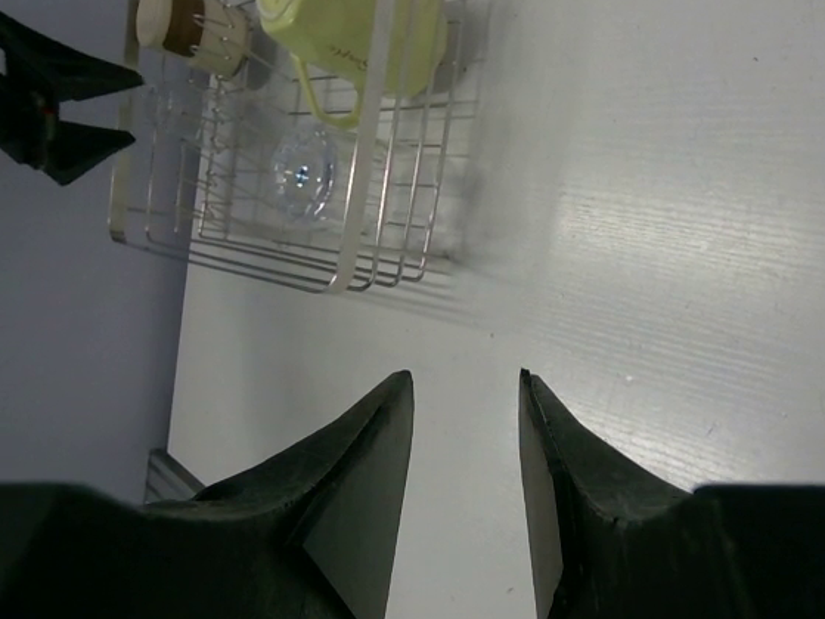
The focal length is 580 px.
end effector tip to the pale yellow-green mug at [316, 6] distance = 12.0 in
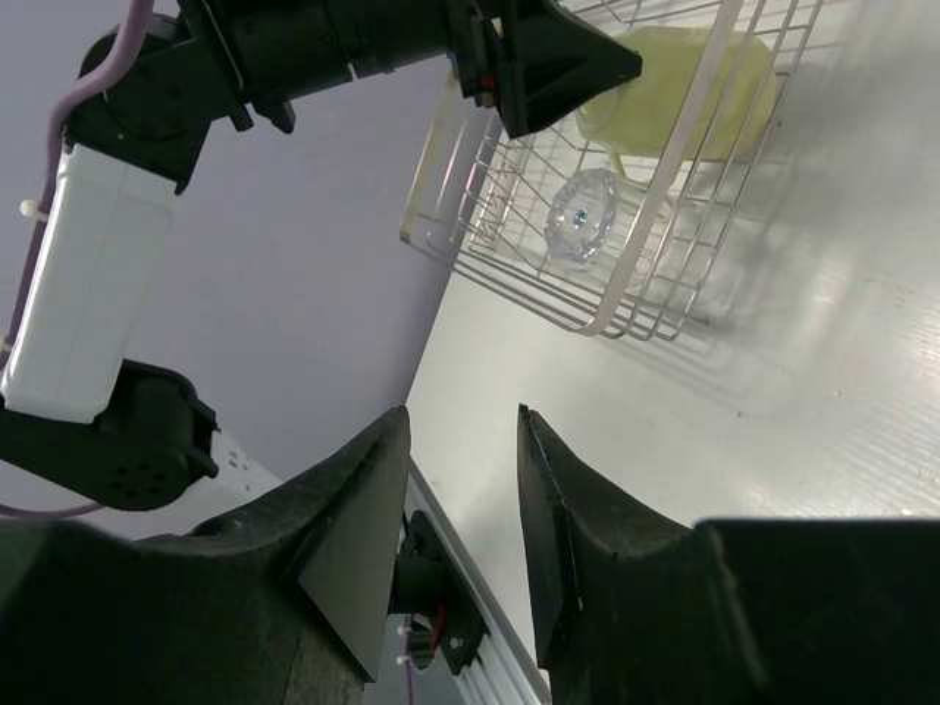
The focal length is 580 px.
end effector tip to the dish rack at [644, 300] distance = 12.7 in
